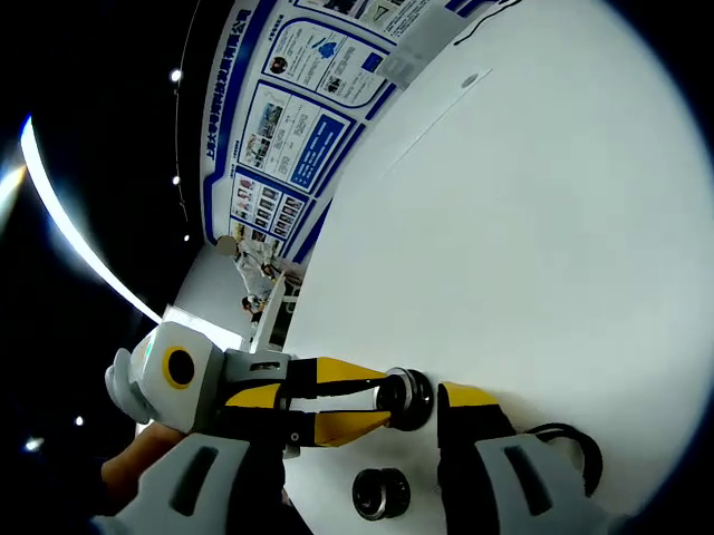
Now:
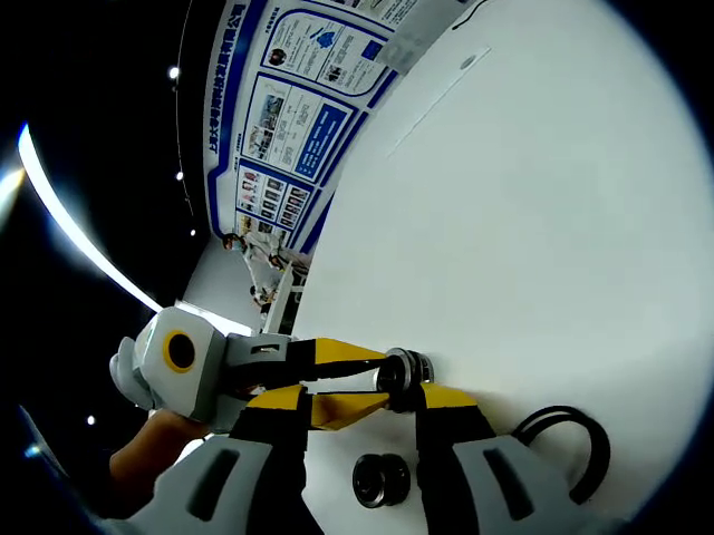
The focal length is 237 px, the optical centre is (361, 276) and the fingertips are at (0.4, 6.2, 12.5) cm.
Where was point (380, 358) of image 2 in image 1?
[381, 377]
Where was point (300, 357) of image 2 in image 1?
[301, 375]
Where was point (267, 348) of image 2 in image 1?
[266, 365]
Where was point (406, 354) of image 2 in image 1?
[406, 374]
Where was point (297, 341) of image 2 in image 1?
[297, 359]
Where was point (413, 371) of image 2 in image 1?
[414, 390]
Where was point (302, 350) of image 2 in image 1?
[303, 368]
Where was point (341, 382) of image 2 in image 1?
[341, 401]
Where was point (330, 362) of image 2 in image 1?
[332, 381]
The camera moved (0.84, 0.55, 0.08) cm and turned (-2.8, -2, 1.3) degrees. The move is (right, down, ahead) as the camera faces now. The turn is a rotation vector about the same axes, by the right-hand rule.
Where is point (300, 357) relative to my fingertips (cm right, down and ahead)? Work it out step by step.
In image 1: (301, 375)
Lens distortion: small
With the camera's turn undone = (301, 375) rotated by (2.8, 2, -1.3) degrees = (313, 362)
Parallax in x = 313 - 300 = 13 px
Pixels from centre = 313 - 361 = -48 px
Depth = (focal length × move right - pixels from centre × move ahead) / parallax = (237 × 0.84 - (-48) × 0.08) / 13 = (199.08 - (-3.84)) / 13 = 202.92 / 13 = 15.6 cm
Right of the camera ≈ -4.3 cm
Down from the camera ≈ 5.7 cm
Offset = (right, down, depth) - fingertips = (-4.3, 5.7, 15.6) - (0.4, 6.2, 12.5) = (-4.7, -0.5, 3.1) cm
Is that point where the fingertips would close? no
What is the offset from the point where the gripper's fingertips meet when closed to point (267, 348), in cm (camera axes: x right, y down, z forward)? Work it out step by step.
In image 1: (266, 365)
Lens distortion: significant, but it mostly cancels in the depth
With the camera's turn undone = (266, 365) rotated by (2.8, 2, -1.3) degrees = (279, 353)
Parallax in x = 279 - 267 = 12 px
Pixels from centre = 279 - 361 = -82 px
Depth = (focal length × move right - pixels from centre × move ahead) / parallax = (237 × 0.84 - (-82) × 0.08) / 12 = (199.08 - (-6.56)) / 12 = 205.64 / 12 = 17.1 cm
Right of the camera ≈ -7.5 cm
Down from the camera ≈ 5.8 cm
Offset = (right, down, depth) - fingertips = (-7.5, 5.8, 17.1) - (0.4, 6.2, 12.5) = (-7.9, -0.4, 4.6) cm
Is that point where the fingertips would close? no
